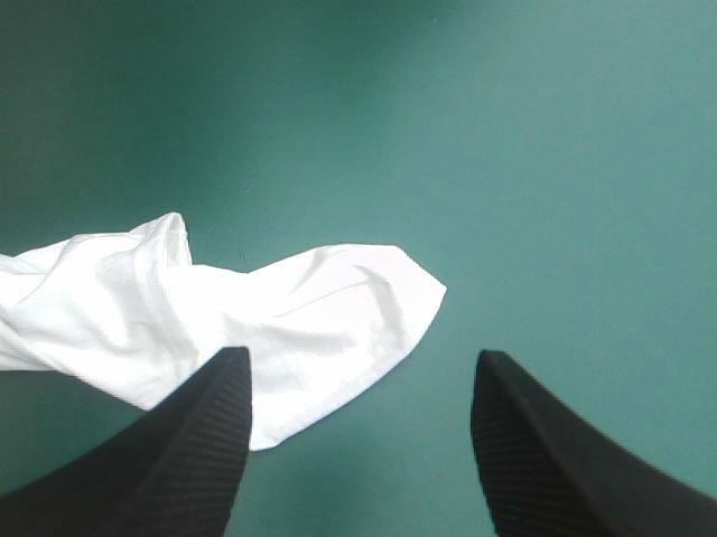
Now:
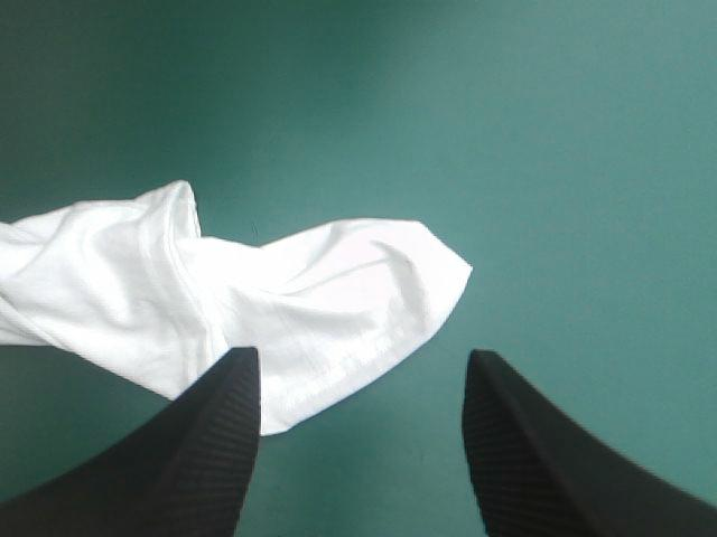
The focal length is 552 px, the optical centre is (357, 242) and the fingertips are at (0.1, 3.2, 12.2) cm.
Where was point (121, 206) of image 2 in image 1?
[117, 237]
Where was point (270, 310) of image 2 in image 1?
[259, 331]
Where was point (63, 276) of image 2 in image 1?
[63, 303]
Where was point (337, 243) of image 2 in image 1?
[320, 267]
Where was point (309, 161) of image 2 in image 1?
[293, 192]
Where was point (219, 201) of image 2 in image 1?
[208, 231]
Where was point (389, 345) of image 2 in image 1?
[370, 362]
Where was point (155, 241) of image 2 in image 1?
[149, 268]
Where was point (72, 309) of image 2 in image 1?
[72, 334]
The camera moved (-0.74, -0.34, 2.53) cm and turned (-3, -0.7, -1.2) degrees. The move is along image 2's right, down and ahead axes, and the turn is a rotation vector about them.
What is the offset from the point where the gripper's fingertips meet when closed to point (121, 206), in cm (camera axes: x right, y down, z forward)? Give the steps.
Match in image 1: (117, 237)
Lens distortion: small
Without the rotation = (117, 237) rotated by (3, 0.7, 1.2) degrees = (125, 203)
Disparity in x = 125 - 121 = 4 px, too small to triangulate
Depth: about 33.6 cm
Right of the camera: about -14.2 cm
Down from the camera: about -2.2 cm
Offset = (right, down, depth) - fingertips = (-14.2, -2.2, 33.6) - (0.1, 3.2, 12.2) = (-14.3, -5.4, 21.4) cm
Between the fingers? no
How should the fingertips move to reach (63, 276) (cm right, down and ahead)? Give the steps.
Match in image 1: (63, 303)
Lens distortion: small
Without the rotation = (63, 303) rotated by (3, 0.7, 1.2) degrees = (72, 268)
Disparity in x = 72 - 63 = 9 px, too small to triangulate
Depth: about 32.2 cm
Right of the camera: about -17.0 cm
Down from the camera: about 2.0 cm
Offset = (right, down, depth) - fingertips = (-17.0, 2.0, 32.2) - (0.1, 3.2, 12.2) = (-17.1, -1.2, 20.0) cm
Between the fingers? no
